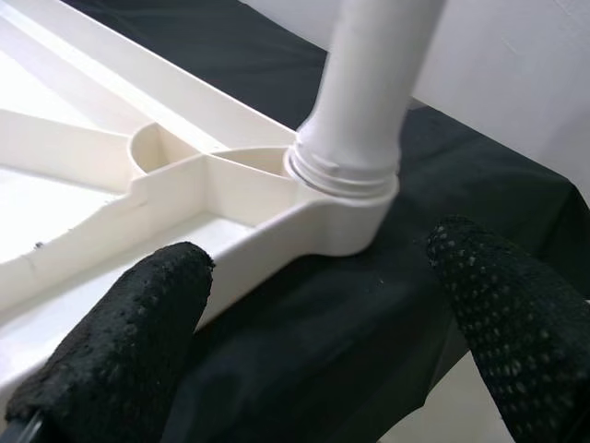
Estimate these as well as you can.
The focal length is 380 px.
Input: How much extra depth does pixel <571, 17> have over pixel <163, 301>?
Output: Roughly 290 millimetres farther from the camera.
Input: How much extra depth does pixel <489, 94> have over pixel <514, 359>?
Output: Roughly 362 millimetres farther from the camera.
Input: How much extra depth does pixel <377, 292> have over pixel <190, 307>?
Output: Roughly 79 millimetres farther from the camera.
